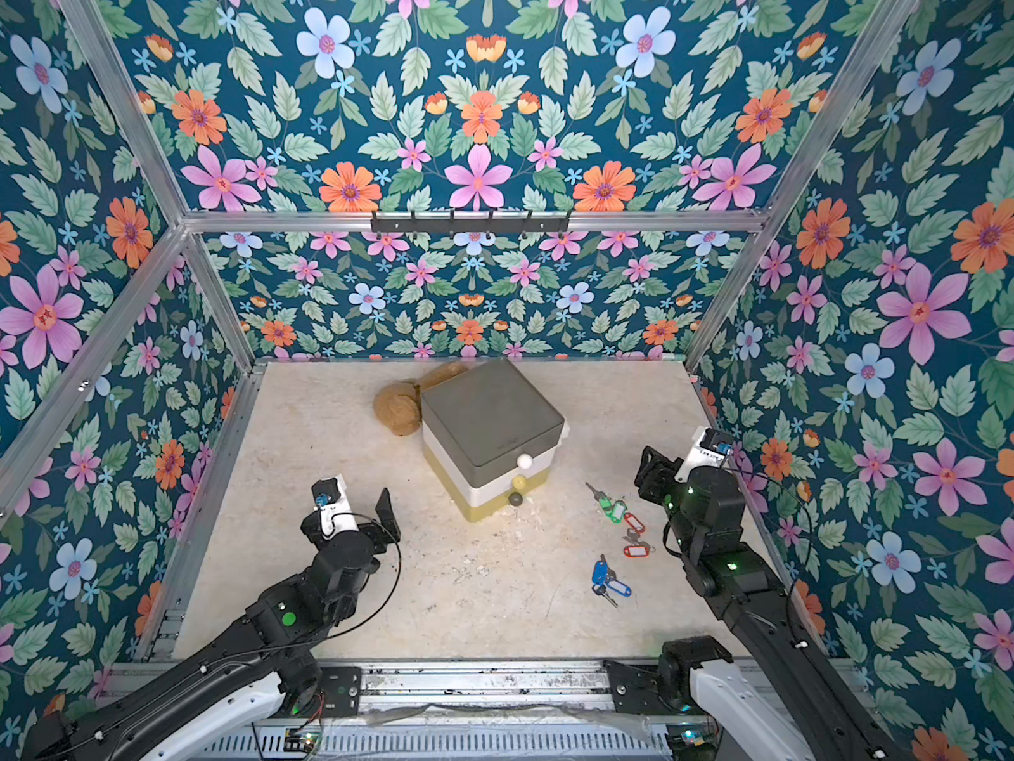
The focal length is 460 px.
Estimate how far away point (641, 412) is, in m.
1.13
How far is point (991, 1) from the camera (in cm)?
58.4
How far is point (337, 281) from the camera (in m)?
1.08
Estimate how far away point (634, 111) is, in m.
0.81
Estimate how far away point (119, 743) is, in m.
0.44
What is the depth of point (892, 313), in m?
0.71
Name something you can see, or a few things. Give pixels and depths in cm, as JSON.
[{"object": "yellow bottom drawer", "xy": [479, 513], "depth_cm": 93.4}, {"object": "brown plush teddy bear", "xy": [398, 403], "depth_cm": 99.3}]
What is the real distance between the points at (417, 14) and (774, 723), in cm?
105.8
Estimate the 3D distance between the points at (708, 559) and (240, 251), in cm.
103.9
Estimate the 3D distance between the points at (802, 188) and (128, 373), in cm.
130.1
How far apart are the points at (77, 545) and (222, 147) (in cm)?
72.2
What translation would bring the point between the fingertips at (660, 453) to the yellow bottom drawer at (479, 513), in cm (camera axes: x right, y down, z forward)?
-29.9, 13.7, 14.0
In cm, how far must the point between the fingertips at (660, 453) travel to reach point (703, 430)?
12.1
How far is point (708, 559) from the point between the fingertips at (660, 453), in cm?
24.3
